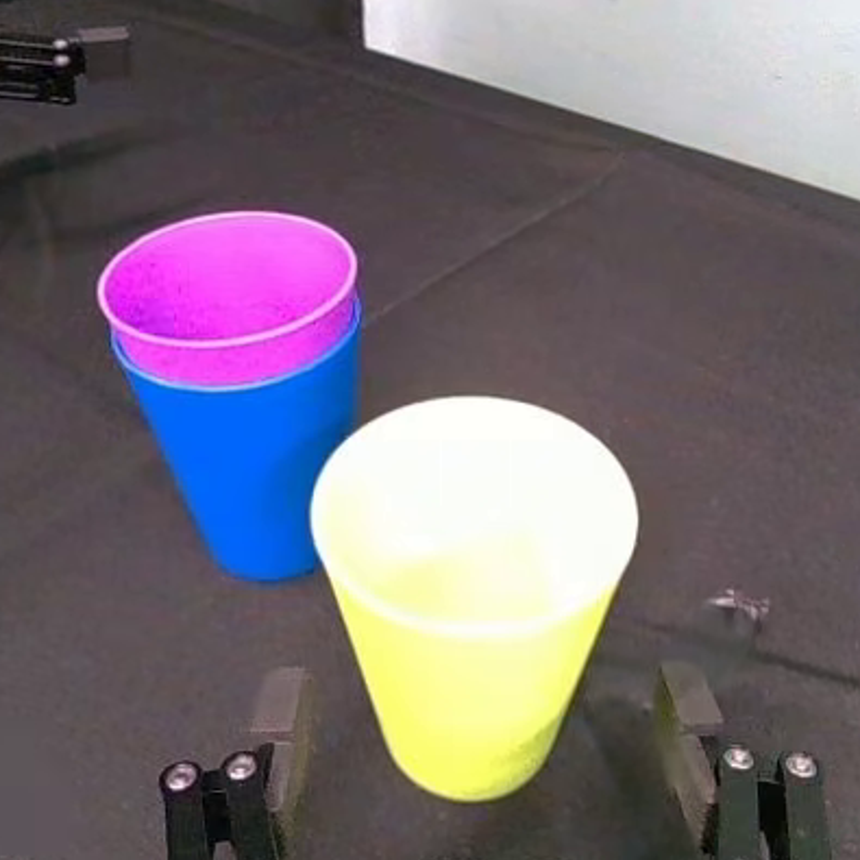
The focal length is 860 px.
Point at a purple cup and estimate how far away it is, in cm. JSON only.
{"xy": [240, 295], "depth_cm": 24.8}
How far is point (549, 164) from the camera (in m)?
0.478
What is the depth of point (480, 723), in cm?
17.3
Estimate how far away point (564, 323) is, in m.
0.361
